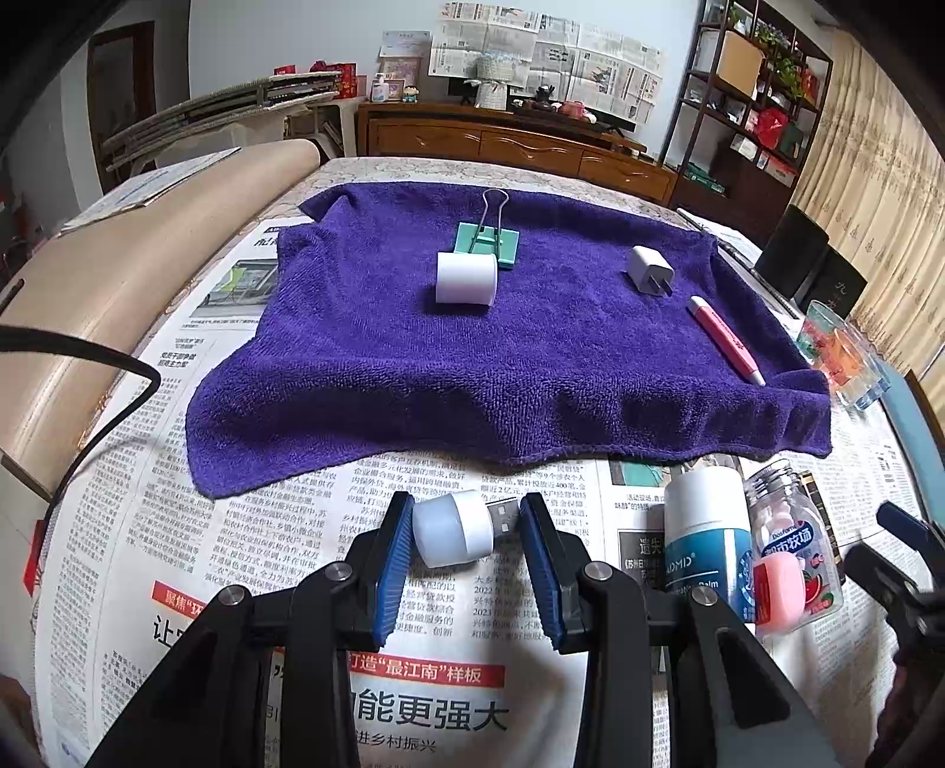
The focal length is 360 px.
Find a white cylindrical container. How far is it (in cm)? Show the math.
Position in the image: (467, 278)
Opposite edges: (437, 276), (497, 280)
Span in pixels = sqrt((497 - 437)**2 + (280 - 276)**2) = 60 px
True span ~ 3.0 cm
Depth = focal length * true span / span in pixels = 360 * 3.0 / 60 = 18.0 cm
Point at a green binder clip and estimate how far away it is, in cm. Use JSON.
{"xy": [473, 238], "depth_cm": 22.0}
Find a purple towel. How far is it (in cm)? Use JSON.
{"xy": [355, 366], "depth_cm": 11.7}
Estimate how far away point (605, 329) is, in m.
0.198
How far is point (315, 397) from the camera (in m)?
0.120
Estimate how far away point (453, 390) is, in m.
0.120
